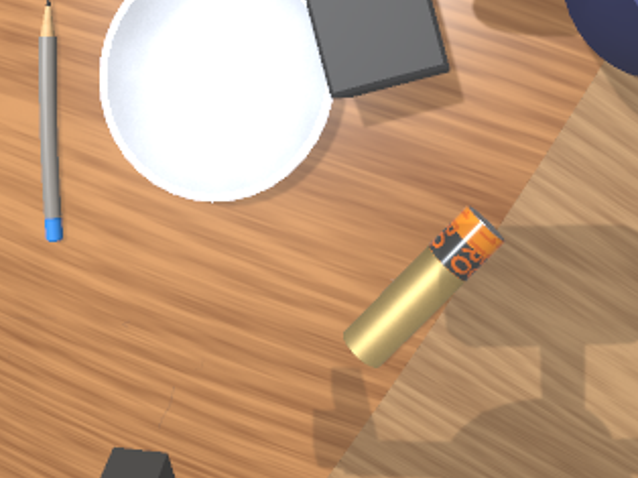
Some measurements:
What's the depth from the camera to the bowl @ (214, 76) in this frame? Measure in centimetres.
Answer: 24.8 centimeters
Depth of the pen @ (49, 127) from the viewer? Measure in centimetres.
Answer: 26.2 centimeters
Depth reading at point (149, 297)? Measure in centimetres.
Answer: 27.6 centimeters
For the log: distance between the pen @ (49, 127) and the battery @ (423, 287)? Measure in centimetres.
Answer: 15.8 centimeters
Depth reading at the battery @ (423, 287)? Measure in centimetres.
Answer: 23.4 centimeters
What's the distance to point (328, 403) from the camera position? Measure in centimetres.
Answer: 27.1 centimeters
